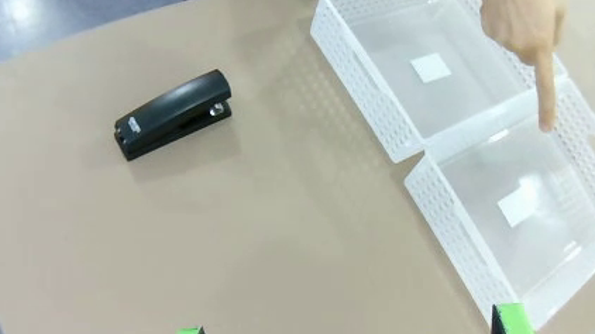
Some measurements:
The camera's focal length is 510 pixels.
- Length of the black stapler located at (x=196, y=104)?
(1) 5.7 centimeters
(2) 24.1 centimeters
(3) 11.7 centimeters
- 3
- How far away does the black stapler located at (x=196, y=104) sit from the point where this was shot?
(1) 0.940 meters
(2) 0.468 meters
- 2
